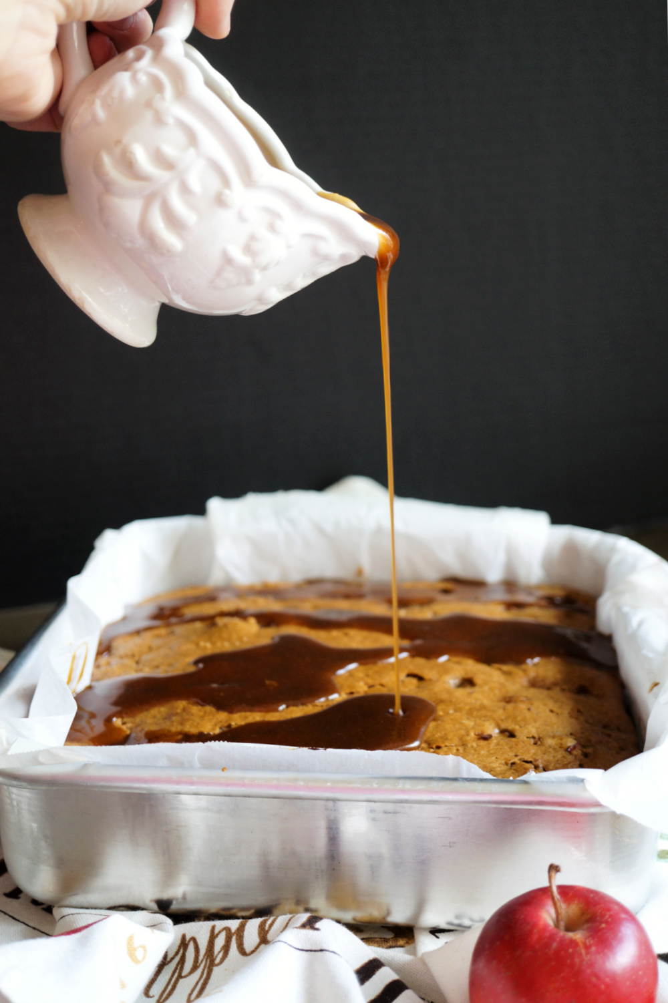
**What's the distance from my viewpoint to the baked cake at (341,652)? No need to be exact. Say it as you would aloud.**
sixty-three centimetres

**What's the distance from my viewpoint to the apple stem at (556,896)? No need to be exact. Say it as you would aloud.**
forty-three centimetres

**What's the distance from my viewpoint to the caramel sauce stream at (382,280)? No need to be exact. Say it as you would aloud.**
fifty-five centimetres

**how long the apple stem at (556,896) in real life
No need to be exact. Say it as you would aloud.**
two centimetres

